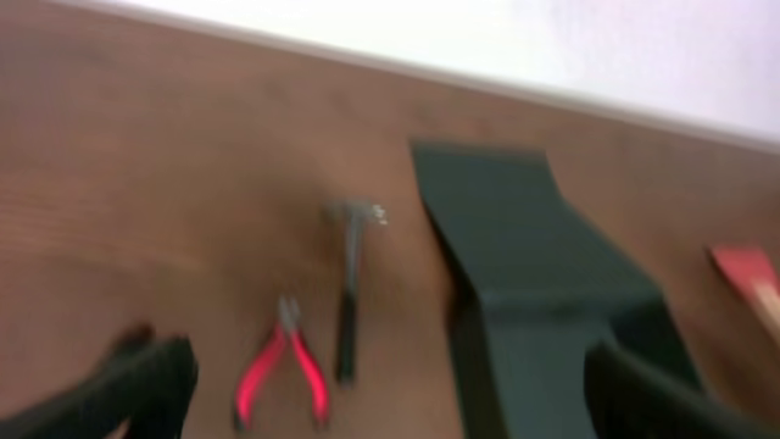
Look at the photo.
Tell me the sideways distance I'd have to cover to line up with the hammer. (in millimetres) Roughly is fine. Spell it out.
Left thirty-four millimetres
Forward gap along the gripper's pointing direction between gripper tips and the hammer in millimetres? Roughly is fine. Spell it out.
Three hundred fifteen millimetres
